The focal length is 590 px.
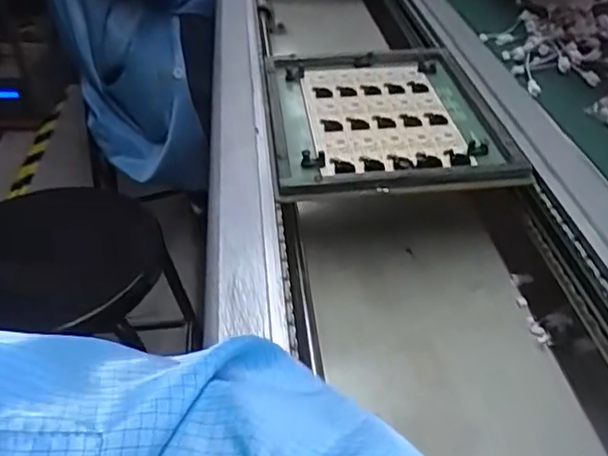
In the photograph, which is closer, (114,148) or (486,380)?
(486,380)

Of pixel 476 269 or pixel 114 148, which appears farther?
pixel 114 148

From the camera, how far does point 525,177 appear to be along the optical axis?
18.20 inches

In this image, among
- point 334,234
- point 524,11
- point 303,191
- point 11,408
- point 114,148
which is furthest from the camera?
point 114,148

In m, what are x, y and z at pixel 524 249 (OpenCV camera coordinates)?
(0.197, 0.019, 0.516)

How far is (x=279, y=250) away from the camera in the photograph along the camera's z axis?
41.1 centimetres

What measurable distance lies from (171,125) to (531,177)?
1003mm

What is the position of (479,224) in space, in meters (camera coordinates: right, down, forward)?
(0.165, -0.003, 0.545)

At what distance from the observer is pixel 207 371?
0.230 meters

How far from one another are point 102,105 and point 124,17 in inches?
7.16

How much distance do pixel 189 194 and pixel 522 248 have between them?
1.042 meters

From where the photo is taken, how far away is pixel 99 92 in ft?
3.903

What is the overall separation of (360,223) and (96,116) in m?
0.858

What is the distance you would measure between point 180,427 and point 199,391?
0.017 m

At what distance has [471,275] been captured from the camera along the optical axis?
0.517 meters

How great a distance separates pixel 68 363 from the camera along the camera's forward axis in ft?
0.746

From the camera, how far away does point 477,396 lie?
46.3 cm

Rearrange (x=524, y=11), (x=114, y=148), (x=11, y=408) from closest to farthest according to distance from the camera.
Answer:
(x=11, y=408)
(x=524, y=11)
(x=114, y=148)

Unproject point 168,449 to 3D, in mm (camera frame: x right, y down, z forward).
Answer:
(-47, 77, 204)

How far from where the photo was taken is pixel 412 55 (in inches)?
25.25

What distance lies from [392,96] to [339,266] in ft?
0.579

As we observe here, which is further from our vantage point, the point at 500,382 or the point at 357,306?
the point at 357,306

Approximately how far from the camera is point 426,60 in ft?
2.064
